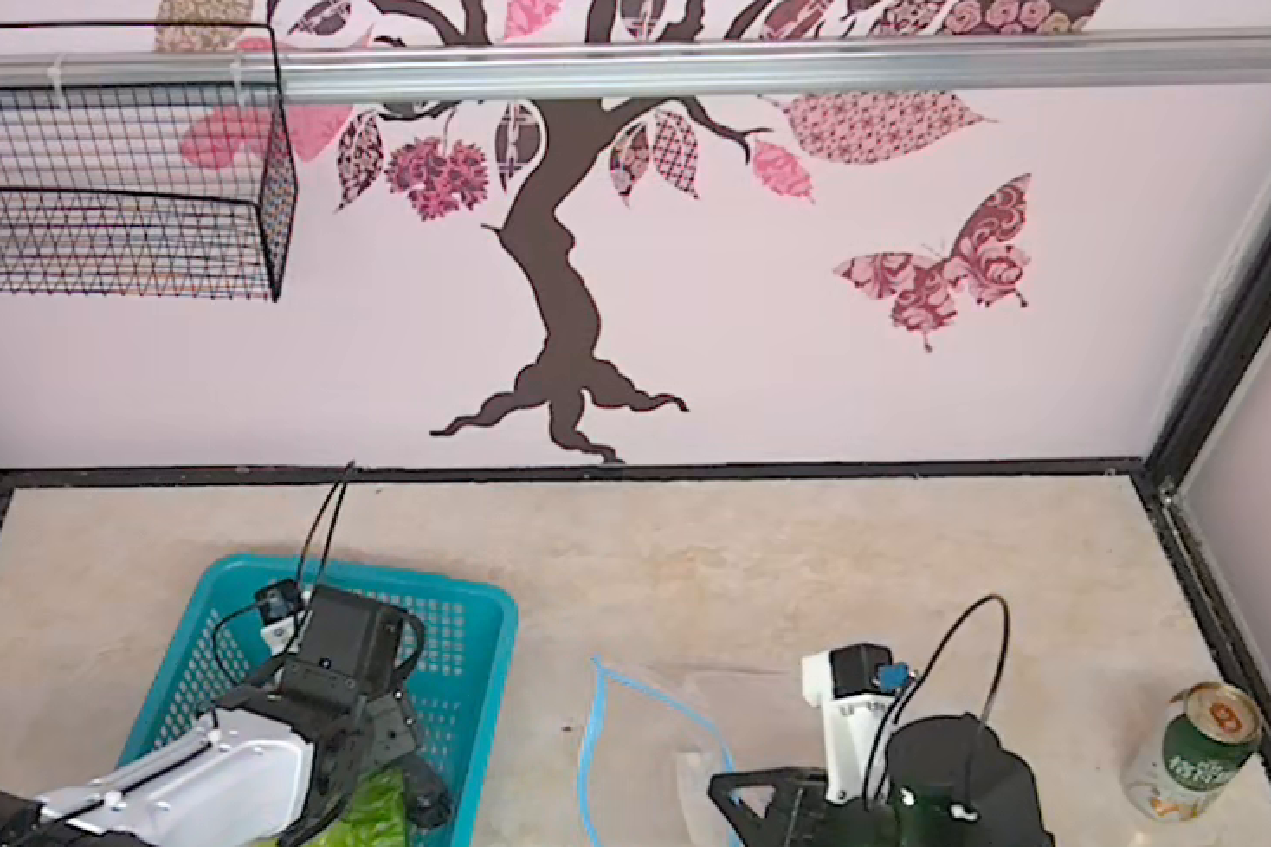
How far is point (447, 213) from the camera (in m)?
1.07
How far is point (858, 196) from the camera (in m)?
1.07
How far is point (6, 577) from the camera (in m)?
1.17
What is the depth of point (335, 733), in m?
0.71
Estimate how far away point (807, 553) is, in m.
1.18
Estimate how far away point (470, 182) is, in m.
1.05
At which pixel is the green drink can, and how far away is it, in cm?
(1199, 740), 91.6 cm
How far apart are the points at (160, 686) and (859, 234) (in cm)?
69.8
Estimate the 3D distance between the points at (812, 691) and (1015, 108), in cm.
55.6
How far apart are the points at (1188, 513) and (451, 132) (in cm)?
82.1
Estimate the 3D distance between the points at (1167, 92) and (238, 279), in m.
0.75
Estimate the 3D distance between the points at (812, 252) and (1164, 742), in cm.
49.7
